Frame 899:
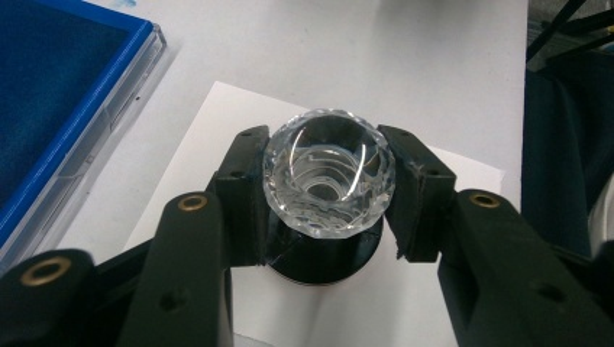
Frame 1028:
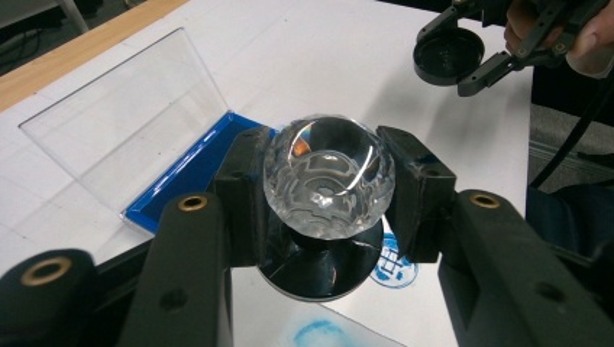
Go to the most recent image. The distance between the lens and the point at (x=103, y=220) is 24.7 centimeters.
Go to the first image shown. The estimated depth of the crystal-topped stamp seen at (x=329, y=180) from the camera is 8.9 centimeters.
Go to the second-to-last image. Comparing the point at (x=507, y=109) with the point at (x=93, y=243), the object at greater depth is the point at (x=507, y=109).
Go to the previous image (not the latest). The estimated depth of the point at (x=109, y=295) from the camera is 6.5 centimeters.
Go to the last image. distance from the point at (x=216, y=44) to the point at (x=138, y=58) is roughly 20.0 centimeters
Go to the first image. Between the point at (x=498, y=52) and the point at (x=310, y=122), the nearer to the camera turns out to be the point at (x=310, y=122).
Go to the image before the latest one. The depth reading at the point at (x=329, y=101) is 16.1 centimeters.
